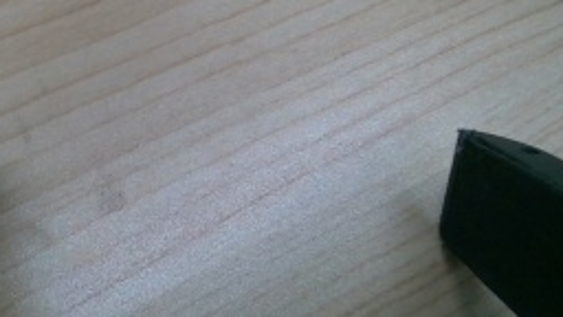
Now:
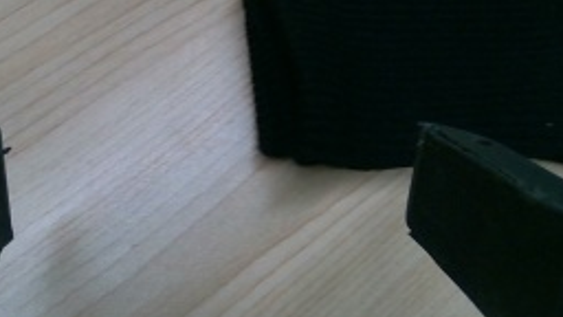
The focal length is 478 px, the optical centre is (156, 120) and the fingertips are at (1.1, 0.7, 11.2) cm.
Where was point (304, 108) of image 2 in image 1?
out of view
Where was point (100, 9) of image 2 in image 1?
out of view
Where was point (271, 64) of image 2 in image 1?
out of view
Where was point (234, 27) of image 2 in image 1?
out of view
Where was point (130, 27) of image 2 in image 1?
[471, 20]
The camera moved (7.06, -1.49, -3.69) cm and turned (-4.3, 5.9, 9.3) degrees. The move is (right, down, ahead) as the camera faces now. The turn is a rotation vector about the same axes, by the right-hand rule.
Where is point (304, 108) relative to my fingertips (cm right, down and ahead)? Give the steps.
Same point in image 1: out of view, so can't triangulate
Depth ≈ 14.8 cm
Right of the camera = (x - centre x) · depth / focal length = (304 - 156) · 14.8 / 478 = 4.6 cm
Down from the camera = (y - centre y) · depth / focal length = (108 - 120) · 14.8 / 478 = -0.4 cm
From the fingertips = (right, down, depth) - fingertips = (4.6, -0.4, 14.8) - (1.1, 0.7, 11.2) = (3.5, -1.1, 3.6) cm
Between the fingers? no
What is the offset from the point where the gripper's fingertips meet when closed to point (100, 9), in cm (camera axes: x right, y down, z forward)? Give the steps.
Same point in image 1: out of view, so can't triangulate
Depth ≈ 16.5 cm
Right of the camera = (x - centre x) · depth / focal length = (100 - 156) · 16.5 / 478 = -1.9 cm
Down from the camera = (y - centre y) · depth / focal length = (9 - 120) · 16.5 / 478 = -3.8 cm
From the fingertips = (right, down, depth) - fingertips = (-1.9, -3.8, 16.5) - (1.1, 0.7, 11.2) = (-3.0, -4.5, 5.3) cm
Between the fingers? no
